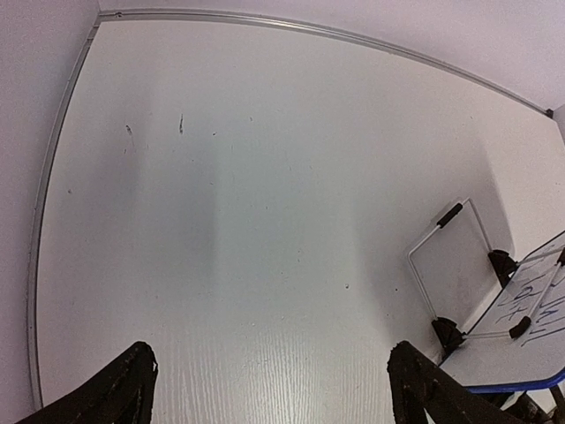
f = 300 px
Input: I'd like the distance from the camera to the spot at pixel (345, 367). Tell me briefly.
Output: Maybe 0.293 m.
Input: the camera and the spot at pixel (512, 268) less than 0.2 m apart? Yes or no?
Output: No
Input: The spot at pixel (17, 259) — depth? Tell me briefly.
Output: Somewhere near 0.237 m.
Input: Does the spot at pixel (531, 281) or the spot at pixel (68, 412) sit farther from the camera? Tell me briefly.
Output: The spot at pixel (531, 281) is further away.
